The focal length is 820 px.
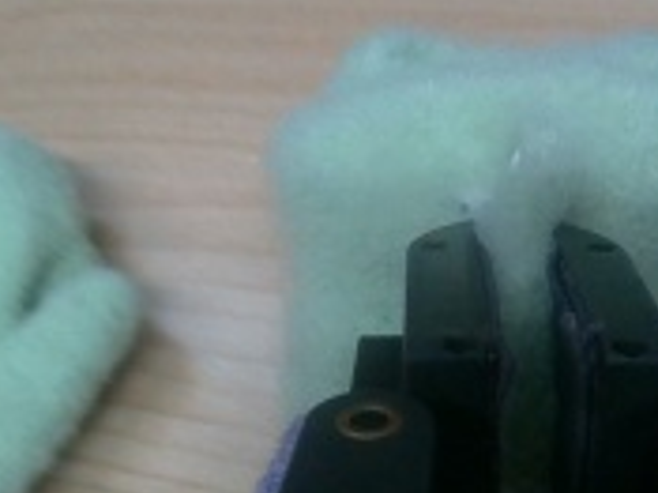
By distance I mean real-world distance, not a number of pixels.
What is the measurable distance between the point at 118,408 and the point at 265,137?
0.228ft

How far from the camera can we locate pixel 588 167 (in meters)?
0.092

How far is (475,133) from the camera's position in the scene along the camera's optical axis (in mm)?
94

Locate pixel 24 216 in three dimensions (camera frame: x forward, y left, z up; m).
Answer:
(0.164, 0.057, 0.006)

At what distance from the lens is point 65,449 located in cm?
16.2

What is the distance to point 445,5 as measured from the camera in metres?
0.207

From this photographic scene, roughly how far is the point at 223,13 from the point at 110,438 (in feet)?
0.379

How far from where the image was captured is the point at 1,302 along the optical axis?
0.158 m

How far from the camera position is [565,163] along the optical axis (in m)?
0.091

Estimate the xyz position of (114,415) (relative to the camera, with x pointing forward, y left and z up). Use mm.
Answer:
(164, 41, -33)

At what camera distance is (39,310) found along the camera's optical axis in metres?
0.159

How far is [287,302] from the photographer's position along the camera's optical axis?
0.169 m

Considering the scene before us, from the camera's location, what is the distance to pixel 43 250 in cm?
16.4

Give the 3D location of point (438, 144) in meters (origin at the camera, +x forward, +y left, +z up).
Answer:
(0.096, -0.013, 0.012)
